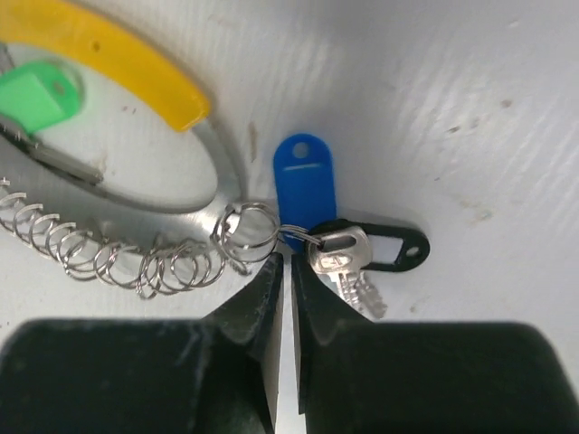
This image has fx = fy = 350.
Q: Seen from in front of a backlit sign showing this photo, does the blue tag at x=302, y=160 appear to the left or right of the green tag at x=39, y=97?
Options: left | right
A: right
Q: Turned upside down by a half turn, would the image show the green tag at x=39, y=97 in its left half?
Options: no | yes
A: no
